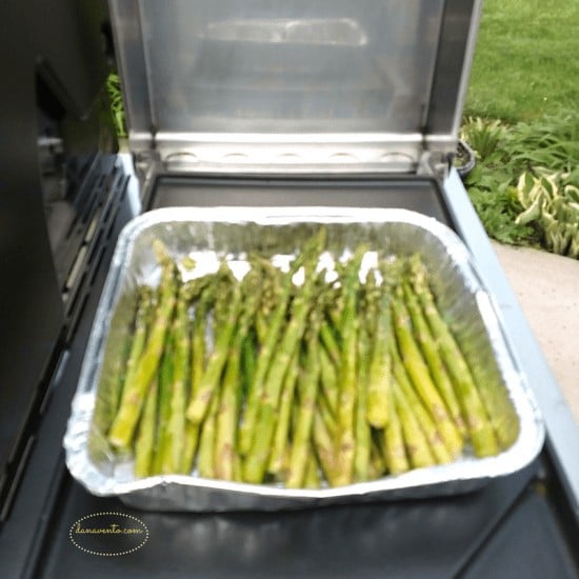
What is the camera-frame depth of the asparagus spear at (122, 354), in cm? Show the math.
Edge pixels: (142, 287), (95, 448)
True size parallel to the image plane ≈ 11.1 cm
Size in the image = √((142 - 95)² + (448 - 287)²) = 168 px
Focal length ≈ 660 px
Depth = focal length · true size / size in the image = 660 · 11.1 / 168 = 43.6 cm
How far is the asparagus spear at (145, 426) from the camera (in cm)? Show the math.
Edge pixels: (156, 377), (141, 477)
True size parallel to the image plane ≈ 6.1 cm
Size in the image = √((156 - 141)² + (477 - 377)²) = 101 px
Depth = focal length · true size / size in the image = 660 · 6.1 / 101 = 39.9 cm
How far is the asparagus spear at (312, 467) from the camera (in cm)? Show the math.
Edge pixels: (313, 450), (312, 489)
True size parallel to the image plane ≈ 2.3 cm
Size in the image = √((313 - 312)² + (489 - 450)²) = 39 px
Depth = focal length · true size / size in the image = 660 · 2.3 / 39 = 38.9 cm
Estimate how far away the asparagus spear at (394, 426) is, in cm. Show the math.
Edge pixels: (390, 390), (407, 471)
True size parallel to the image plane ≈ 4.9 cm
Size in the image = √((407 - 390)² + (471 - 390)²) = 83 px
Depth = focal length · true size / size in the image = 660 · 4.9 / 83 = 39.0 cm
